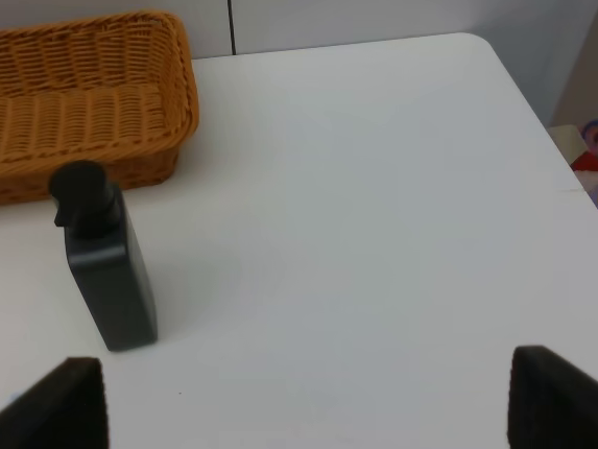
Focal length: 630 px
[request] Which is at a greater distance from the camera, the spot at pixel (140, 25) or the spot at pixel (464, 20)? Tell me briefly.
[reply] The spot at pixel (464, 20) is further away.
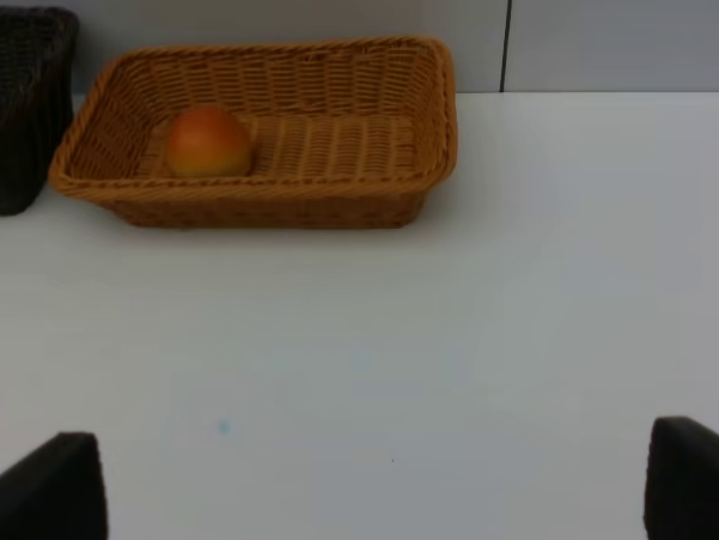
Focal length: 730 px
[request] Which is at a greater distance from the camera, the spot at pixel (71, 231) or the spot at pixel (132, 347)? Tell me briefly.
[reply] The spot at pixel (71, 231) is further away.
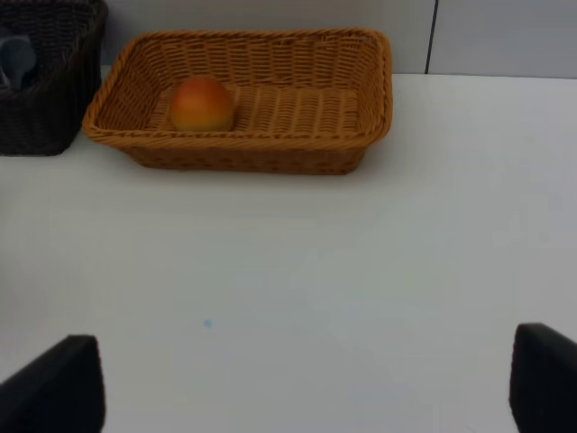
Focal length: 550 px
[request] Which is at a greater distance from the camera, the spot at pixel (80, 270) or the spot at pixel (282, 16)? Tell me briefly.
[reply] The spot at pixel (282, 16) is further away.
